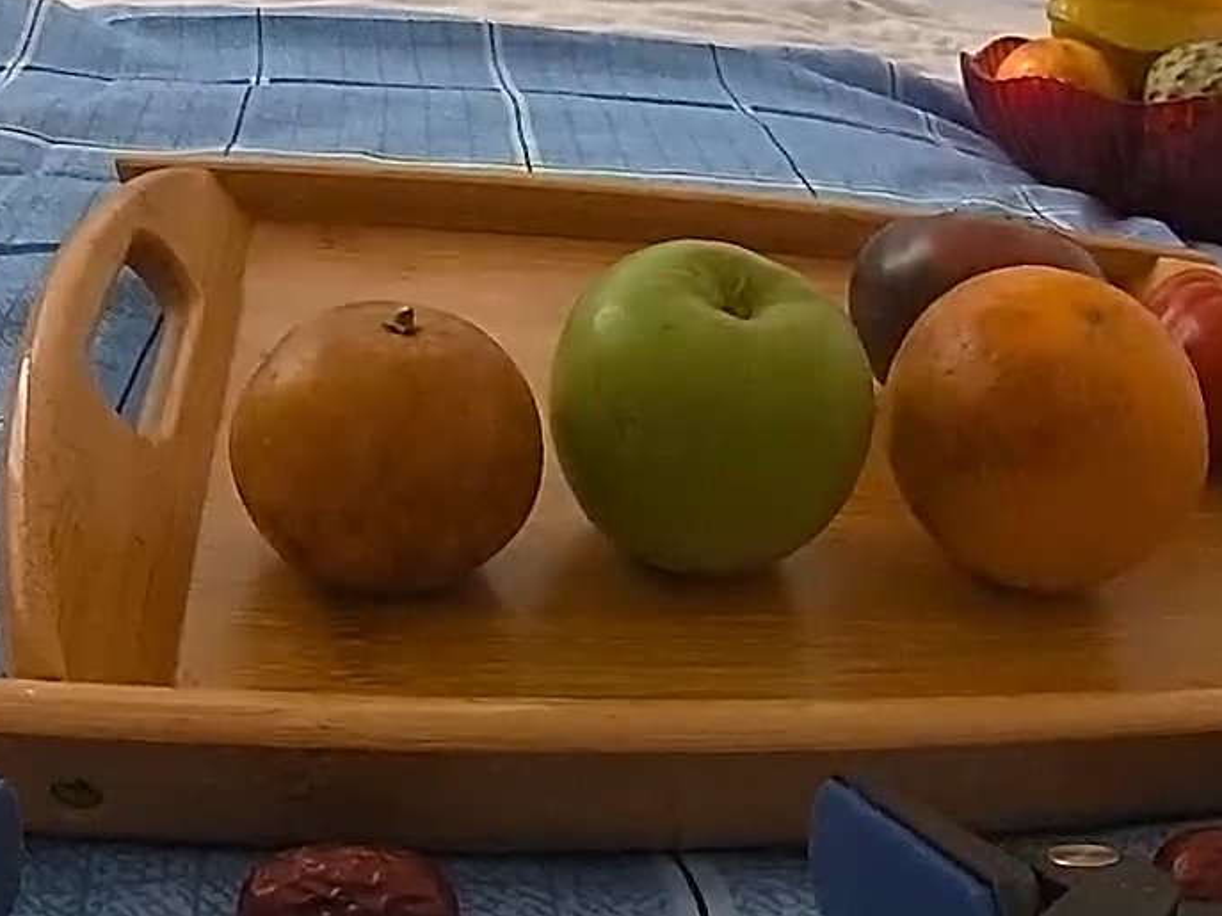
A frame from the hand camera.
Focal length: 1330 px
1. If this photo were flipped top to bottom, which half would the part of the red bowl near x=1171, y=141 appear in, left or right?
right
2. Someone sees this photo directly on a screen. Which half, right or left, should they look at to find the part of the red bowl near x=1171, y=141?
right
